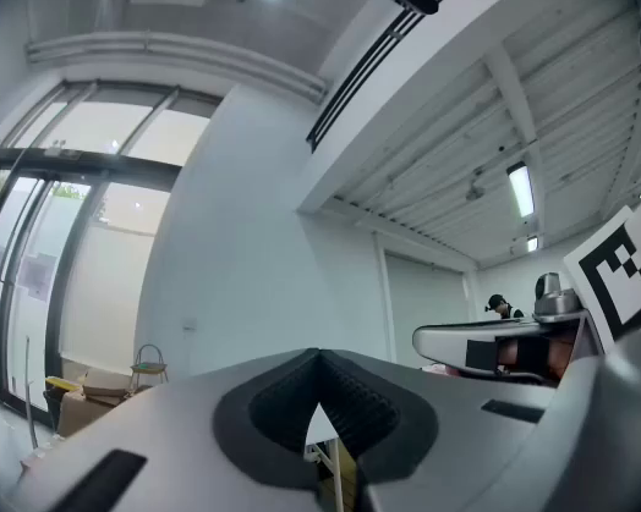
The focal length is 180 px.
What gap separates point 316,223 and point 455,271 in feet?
14.223

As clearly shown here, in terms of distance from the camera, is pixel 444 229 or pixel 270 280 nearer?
pixel 270 280

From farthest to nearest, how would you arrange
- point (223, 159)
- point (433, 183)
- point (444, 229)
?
point (444, 229)
point (433, 183)
point (223, 159)

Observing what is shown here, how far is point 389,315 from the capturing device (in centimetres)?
208.2

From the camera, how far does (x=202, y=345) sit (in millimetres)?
1078

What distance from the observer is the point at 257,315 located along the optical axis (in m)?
1.356

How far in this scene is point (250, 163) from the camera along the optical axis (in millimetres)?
1805

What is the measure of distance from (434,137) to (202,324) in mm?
2458

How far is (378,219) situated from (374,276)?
2.699 feet

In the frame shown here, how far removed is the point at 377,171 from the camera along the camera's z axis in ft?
5.900

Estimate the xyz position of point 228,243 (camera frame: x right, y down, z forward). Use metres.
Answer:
(-0.759, -0.102, 1.420)

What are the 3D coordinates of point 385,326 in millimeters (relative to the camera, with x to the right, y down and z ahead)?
(769, 832, 2022)

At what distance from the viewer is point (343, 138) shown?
1.276 metres

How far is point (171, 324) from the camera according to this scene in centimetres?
101.3

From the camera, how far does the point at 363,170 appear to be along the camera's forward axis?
5.892 ft

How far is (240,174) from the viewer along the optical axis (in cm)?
169.4

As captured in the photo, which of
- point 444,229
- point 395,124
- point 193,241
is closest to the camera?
point 395,124

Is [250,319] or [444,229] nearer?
[250,319]

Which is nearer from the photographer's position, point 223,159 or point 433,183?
point 223,159

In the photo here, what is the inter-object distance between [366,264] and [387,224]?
2.544ft

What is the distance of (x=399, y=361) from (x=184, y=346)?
8.194ft

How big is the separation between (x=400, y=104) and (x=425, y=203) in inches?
65.80

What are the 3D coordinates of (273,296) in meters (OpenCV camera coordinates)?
(-0.390, 0.335, 1.481)
